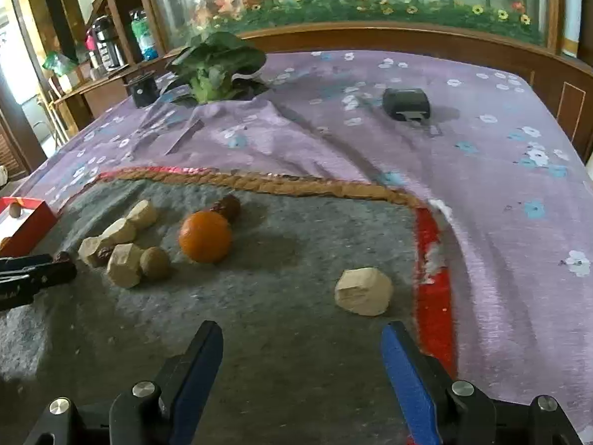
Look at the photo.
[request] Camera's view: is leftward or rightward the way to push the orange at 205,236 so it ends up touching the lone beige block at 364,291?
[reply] rightward
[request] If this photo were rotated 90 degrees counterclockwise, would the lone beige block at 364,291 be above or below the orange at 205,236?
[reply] above
